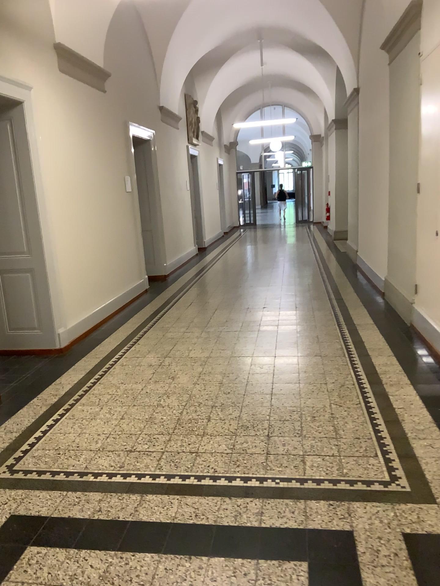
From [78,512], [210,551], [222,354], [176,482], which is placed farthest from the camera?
[222,354]

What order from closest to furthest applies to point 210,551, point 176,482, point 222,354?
point 210,551, point 176,482, point 222,354

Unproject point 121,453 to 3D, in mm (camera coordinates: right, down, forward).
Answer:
(-579, 945, 2840)

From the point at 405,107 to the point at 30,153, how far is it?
3.63m

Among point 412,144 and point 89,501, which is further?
point 412,144

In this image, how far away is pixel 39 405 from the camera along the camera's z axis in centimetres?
358

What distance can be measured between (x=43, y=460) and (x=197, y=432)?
0.91m

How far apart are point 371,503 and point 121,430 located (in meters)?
1.58

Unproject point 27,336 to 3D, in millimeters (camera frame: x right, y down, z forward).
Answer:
(-1897, 444, 4781)

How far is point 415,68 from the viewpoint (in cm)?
455

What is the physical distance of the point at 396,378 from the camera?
365 cm

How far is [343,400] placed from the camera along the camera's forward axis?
3.36 metres

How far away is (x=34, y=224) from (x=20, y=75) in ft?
4.41

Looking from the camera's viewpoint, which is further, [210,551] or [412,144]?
[412,144]

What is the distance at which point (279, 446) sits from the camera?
111 inches

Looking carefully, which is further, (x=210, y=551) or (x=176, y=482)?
(x=176, y=482)

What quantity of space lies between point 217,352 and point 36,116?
2.78 meters

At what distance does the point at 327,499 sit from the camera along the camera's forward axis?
2322mm

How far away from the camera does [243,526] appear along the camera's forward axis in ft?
7.11

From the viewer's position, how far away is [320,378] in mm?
3775

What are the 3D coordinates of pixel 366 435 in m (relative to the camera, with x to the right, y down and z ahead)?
(0.86, 0.85, 2.89)

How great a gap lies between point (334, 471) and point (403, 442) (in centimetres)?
52

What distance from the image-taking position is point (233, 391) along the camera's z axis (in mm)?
3623
